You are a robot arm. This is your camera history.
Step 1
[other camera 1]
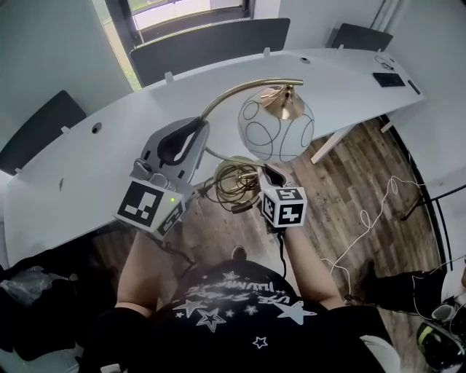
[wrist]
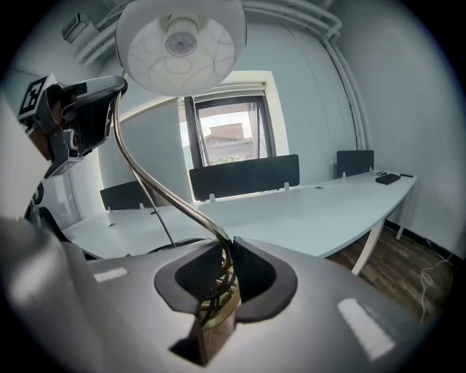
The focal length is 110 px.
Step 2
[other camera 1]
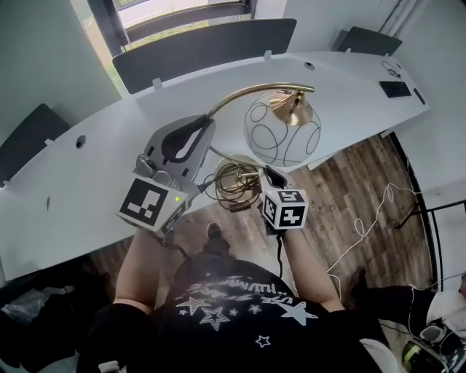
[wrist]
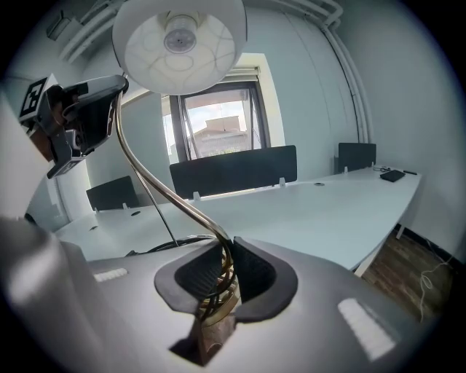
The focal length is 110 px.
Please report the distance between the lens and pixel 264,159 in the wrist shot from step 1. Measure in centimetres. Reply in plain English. Somewhere near 71.7 centimetres.
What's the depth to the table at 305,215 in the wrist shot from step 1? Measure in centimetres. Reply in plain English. It's about 40.2 centimetres away.
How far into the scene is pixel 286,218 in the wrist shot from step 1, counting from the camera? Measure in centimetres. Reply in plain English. About 41.1 centimetres.
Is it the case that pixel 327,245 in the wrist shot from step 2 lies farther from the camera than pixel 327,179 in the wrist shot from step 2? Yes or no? No
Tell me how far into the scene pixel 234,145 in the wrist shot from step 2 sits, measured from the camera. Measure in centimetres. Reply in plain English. Looks like 119.9 centimetres.
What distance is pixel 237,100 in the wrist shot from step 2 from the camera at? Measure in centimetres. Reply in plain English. The depth is 92.7 centimetres.
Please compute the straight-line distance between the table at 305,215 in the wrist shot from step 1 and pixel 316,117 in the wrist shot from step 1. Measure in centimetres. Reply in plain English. Just about 93.1 centimetres.
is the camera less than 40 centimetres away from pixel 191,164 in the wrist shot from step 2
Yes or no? No
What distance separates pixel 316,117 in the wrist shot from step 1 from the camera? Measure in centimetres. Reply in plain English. It's about 75.2 centimetres away.
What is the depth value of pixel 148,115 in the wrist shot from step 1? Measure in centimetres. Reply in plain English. I'd estimate 79.5 centimetres.
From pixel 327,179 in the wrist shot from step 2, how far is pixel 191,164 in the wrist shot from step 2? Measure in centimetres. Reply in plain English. Around 95.5 centimetres, point to point.
